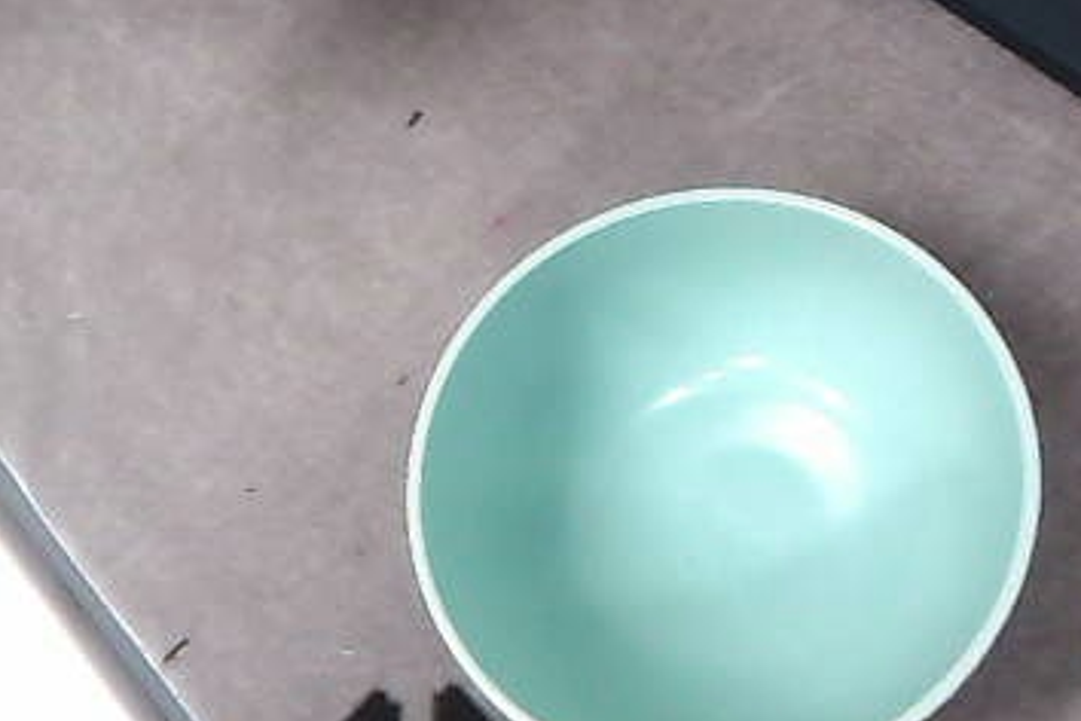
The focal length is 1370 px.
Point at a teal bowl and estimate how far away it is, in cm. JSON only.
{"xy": [728, 478], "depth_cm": 31.9}
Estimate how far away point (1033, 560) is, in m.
0.292
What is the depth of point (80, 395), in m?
0.393
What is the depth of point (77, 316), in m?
0.402
